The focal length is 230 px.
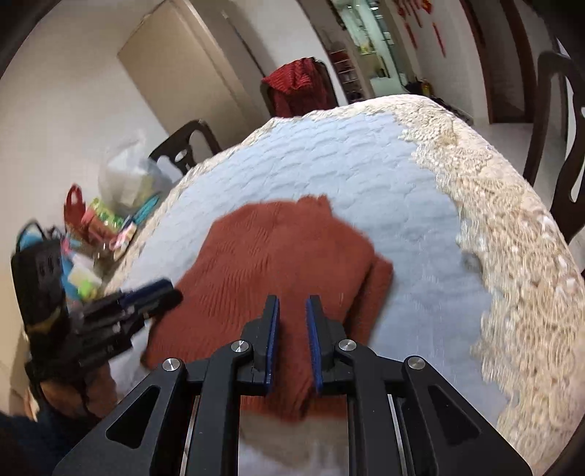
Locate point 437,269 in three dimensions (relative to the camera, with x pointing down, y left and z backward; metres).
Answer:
(0.017, -0.108, -0.140)

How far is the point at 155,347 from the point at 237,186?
1.045 ft

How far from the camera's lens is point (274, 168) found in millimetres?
383

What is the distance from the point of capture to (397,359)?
0.115 meters

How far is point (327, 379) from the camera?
0.065m

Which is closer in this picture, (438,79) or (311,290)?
(311,290)

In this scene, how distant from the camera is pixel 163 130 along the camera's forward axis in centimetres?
115.0

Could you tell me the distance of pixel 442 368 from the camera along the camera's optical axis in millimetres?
97

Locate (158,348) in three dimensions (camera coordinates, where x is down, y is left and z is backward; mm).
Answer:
(82, 107, -147)

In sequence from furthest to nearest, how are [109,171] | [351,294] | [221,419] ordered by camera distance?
[109,171]
[351,294]
[221,419]

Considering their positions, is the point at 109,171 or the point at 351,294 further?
the point at 109,171

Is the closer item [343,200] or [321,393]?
[321,393]

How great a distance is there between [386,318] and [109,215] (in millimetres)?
1121

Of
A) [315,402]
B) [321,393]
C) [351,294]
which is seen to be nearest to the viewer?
[321,393]

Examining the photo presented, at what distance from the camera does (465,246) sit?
137 millimetres

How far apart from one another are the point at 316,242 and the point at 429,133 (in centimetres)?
25.3

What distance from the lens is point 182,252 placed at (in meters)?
0.332

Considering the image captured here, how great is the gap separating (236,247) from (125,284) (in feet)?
1.132

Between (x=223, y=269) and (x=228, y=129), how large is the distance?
119.4 cm

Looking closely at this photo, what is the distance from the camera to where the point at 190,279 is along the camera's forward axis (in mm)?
195

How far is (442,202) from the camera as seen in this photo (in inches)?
6.90

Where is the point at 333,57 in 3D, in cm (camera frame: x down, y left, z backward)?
(-241.9, -55.5, -209.7)

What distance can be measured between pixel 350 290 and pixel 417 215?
10.8 centimetres
